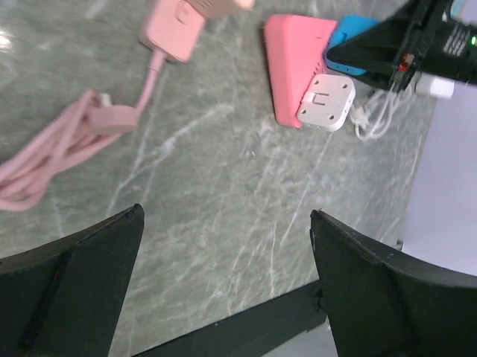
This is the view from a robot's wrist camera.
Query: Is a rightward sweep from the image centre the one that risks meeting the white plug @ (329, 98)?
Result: yes
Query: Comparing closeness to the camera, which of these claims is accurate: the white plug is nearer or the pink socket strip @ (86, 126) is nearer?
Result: the pink socket strip is nearer
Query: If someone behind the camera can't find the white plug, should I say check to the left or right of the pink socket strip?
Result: right
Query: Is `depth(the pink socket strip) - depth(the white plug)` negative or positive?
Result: negative
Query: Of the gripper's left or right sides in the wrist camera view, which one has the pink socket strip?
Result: left
